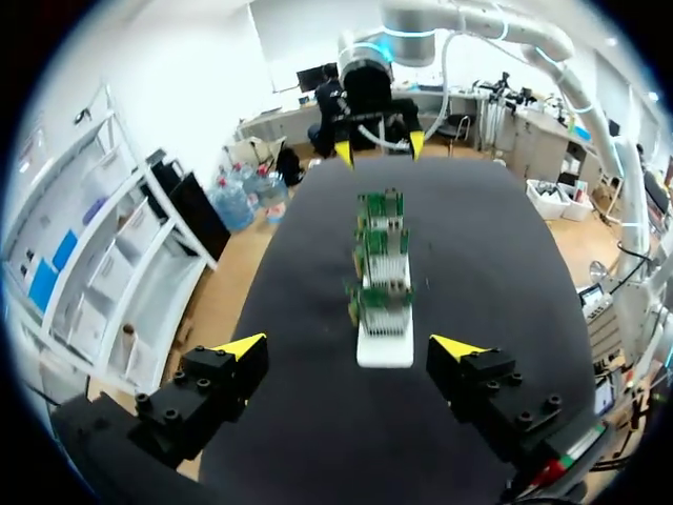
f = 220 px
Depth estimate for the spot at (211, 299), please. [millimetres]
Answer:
1341 mm
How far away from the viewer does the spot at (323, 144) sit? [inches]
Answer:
74.8 in
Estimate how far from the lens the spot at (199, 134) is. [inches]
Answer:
64.3 in
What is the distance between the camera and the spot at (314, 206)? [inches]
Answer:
21.8 in
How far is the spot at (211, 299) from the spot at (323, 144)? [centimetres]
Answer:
164.8 cm
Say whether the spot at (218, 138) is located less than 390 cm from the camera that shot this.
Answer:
Yes
